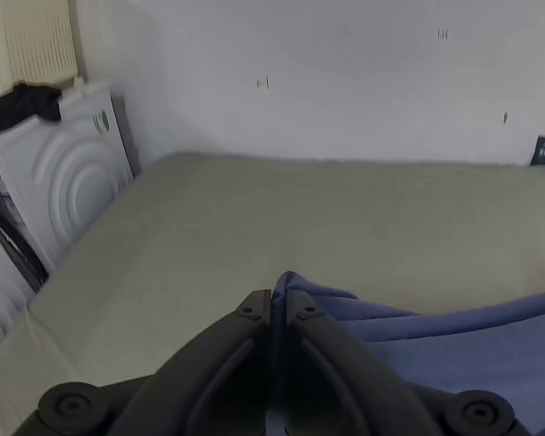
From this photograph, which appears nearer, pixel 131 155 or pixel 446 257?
pixel 446 257

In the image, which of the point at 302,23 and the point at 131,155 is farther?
the point at 131,155

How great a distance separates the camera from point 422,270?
1.867 ft

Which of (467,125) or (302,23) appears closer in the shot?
(302,23)

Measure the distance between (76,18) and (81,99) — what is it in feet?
1.657

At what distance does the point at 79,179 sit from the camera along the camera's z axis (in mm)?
822

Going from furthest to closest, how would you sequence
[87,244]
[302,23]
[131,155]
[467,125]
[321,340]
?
[131,155] > [467,125] > [302,23] > [87,244] > [321,340]

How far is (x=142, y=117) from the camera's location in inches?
43.35

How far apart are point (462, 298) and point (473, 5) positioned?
93.4cm

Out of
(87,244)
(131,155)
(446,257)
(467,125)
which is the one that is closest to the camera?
(446,257)

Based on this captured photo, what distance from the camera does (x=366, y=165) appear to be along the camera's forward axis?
3.089 feet

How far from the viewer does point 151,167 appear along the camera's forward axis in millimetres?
1014

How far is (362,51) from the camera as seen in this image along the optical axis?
0.809m

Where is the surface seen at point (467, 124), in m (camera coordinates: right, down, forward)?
(0.753, -0.335, 0.887)

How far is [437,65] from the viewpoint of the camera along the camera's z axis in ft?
2.564

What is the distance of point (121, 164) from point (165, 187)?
0.330 metres

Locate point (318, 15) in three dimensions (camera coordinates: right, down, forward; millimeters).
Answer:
(147, -653, 760)

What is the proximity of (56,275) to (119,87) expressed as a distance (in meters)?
0.834

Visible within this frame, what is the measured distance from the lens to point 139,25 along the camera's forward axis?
0.847 metres

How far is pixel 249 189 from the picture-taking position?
0.864m

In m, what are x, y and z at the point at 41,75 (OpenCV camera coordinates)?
(-0.857, -0.479, 0.724)

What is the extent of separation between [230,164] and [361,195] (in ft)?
1.544

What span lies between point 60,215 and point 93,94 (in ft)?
1.455
